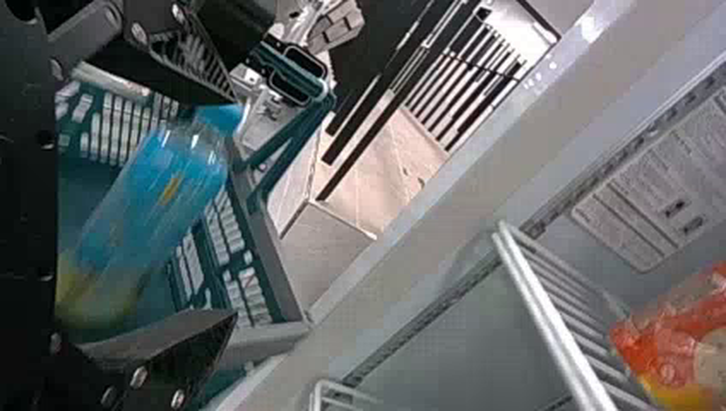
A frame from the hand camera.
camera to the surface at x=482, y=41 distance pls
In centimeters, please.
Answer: It's roughly 407.7 centimeters from the lens.
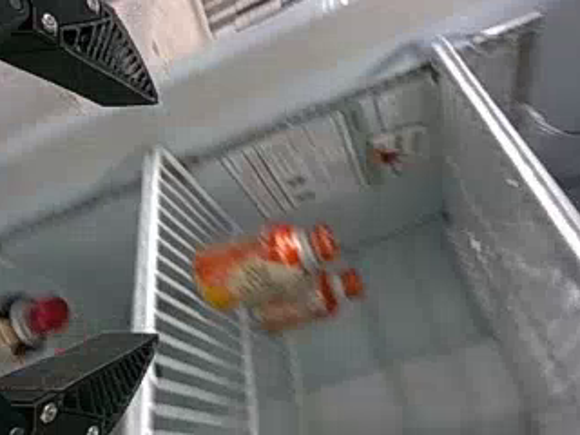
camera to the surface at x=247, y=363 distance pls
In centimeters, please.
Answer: It's roughly 41.0 centimeters from the lens.
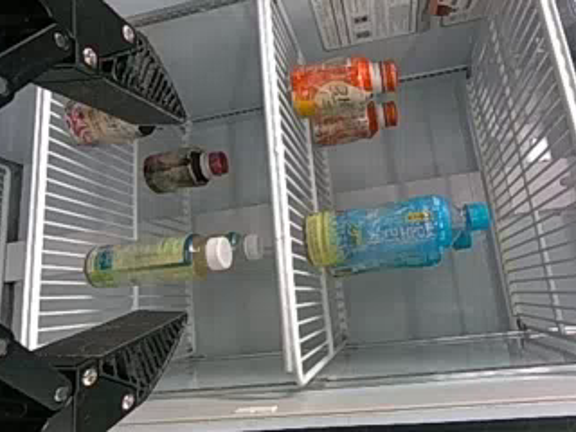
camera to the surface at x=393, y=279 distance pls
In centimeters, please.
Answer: It's roughly 68.2 centimeters from the lens.
